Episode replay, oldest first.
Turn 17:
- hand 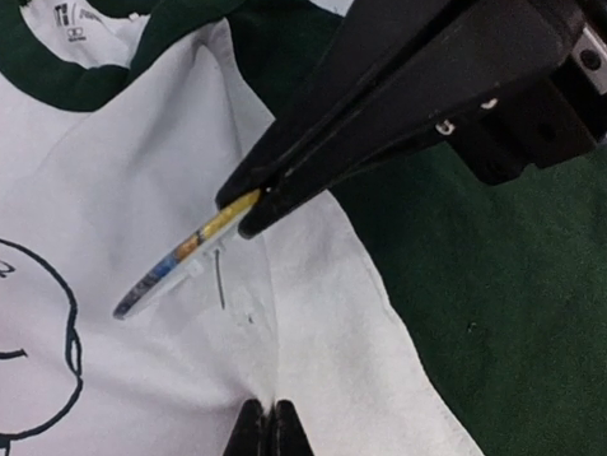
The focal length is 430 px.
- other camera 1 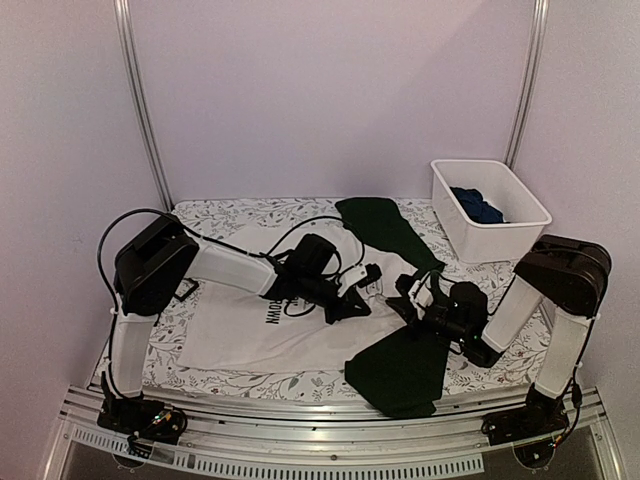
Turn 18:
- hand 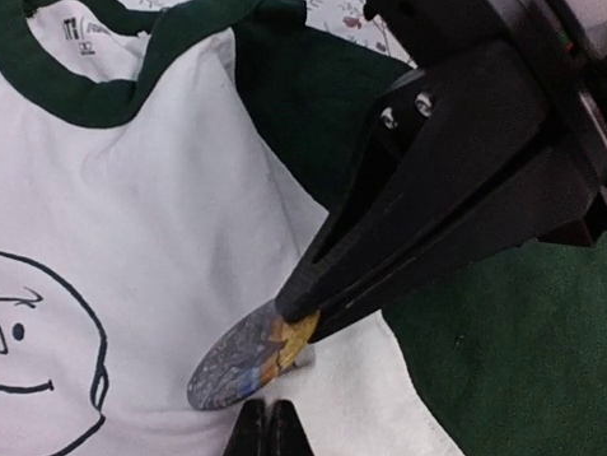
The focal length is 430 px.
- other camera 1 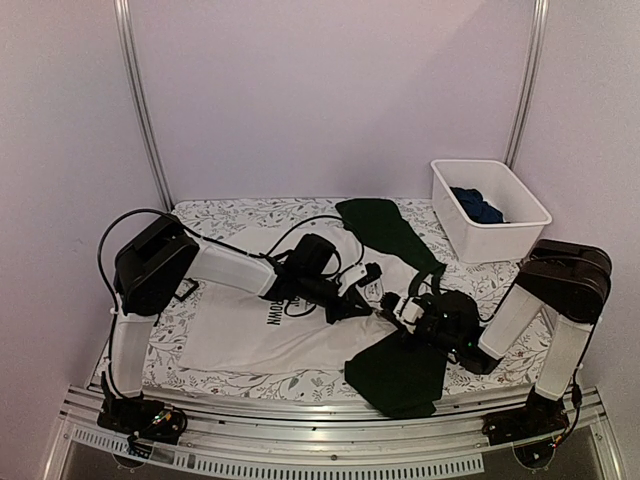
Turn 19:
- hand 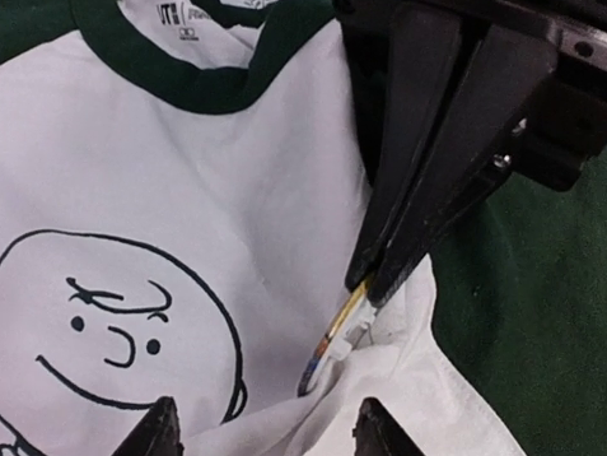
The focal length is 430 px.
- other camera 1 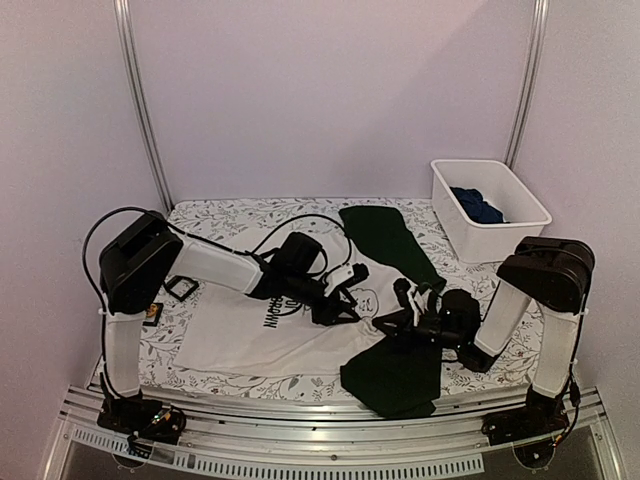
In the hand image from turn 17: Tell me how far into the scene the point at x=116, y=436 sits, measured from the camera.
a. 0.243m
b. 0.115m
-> b.
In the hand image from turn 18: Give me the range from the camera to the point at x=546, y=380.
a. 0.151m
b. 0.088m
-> a.
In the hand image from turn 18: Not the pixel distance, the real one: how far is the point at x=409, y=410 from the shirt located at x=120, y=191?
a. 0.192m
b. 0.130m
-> b.
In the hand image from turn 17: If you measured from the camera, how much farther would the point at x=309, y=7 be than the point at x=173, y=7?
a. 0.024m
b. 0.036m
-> b.
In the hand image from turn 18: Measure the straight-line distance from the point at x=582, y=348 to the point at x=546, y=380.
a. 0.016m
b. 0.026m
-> b.
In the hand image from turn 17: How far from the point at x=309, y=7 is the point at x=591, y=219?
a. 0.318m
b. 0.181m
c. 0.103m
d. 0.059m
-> b.
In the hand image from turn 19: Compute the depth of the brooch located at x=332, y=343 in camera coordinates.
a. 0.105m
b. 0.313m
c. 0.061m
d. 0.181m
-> a.
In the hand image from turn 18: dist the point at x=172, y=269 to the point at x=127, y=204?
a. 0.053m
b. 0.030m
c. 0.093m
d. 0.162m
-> b.
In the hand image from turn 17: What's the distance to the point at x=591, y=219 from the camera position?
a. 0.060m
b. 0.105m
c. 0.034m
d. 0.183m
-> d.
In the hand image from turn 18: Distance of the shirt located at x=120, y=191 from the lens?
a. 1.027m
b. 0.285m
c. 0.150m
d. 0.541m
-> c.
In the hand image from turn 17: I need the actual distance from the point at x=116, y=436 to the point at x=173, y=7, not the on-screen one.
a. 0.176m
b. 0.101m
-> a.
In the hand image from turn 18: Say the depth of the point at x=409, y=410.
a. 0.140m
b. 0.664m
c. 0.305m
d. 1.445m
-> a.
